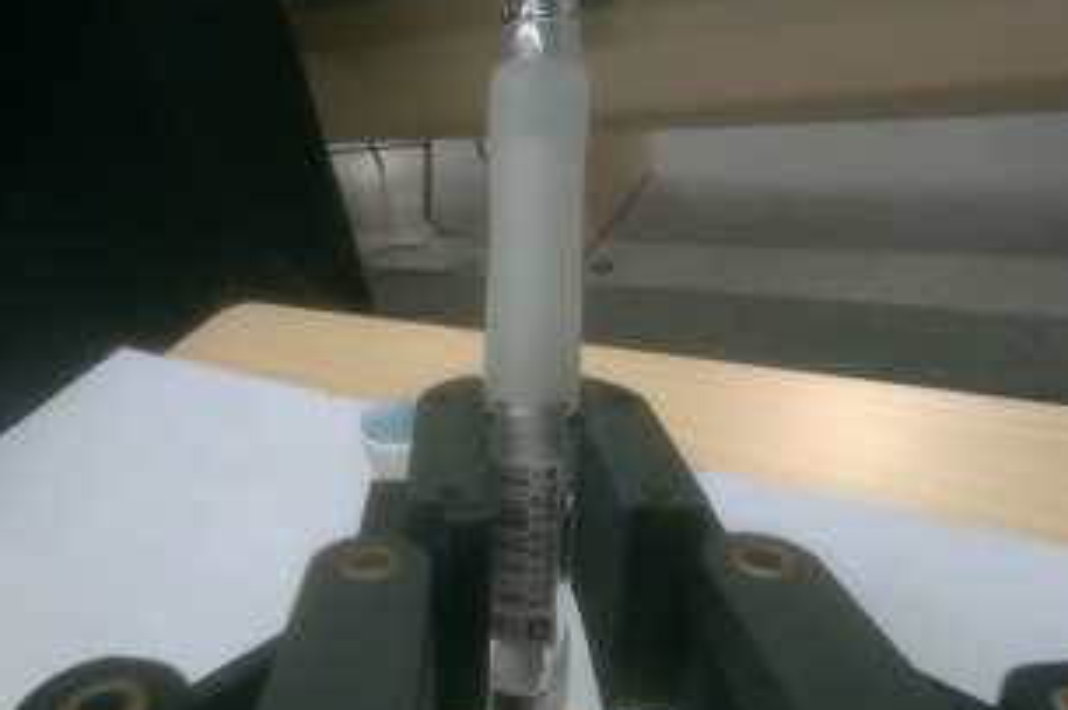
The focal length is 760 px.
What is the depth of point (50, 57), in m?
0.831
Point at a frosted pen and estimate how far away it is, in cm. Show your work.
Location: (537, 82)
Opposite edges: (488, 387), (575, 389)
Size in pixels = √((575 - 488)² + (389 - 387)²) = 87 px
Physical size ≈ 1.0 cm
Distance from the camera = focal length · physical size / size in pixels = 760 · 1.0 / 87 = 8.7 cm
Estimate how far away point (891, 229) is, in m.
1.672
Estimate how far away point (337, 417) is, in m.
0.393
